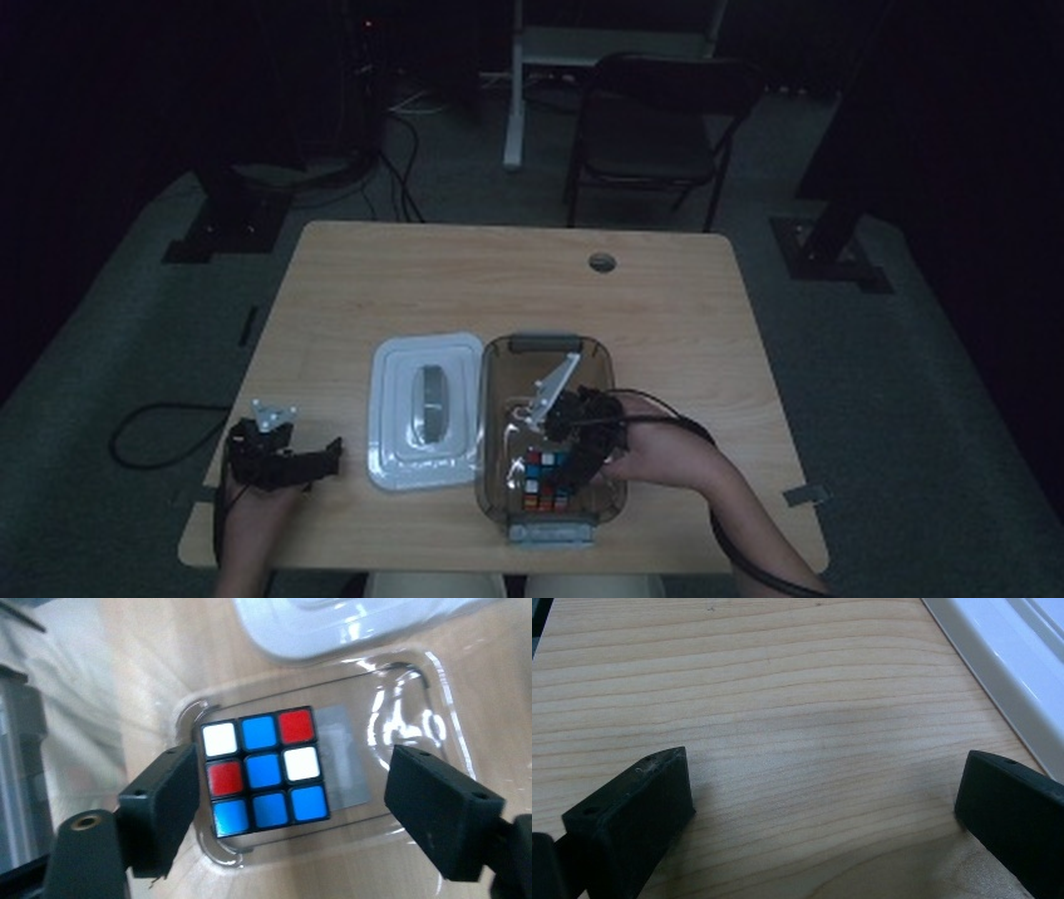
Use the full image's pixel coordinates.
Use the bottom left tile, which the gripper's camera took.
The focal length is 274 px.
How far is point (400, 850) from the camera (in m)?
0.19
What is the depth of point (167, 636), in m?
0.20
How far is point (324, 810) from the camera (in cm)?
12.9
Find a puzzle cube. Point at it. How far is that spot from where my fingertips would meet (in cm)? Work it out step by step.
Where the fingertips would meet: pixel (287, 764), depth ≈ 11.2 cm
Puzzle cube: pixel (266, 770), depth ≈ 13.2 cm
Forward = object depth − fingertip depth = 13.2 − 11.2 = 2.0 cm
Right of the fingertips ≈ -0.8 cm
Down from the fingertips ≈ 0.4 cm
Total distance = √(forward² + right² + down²) = √(2.0² + (-0.8)² + 0.4²) = 2.2 cm
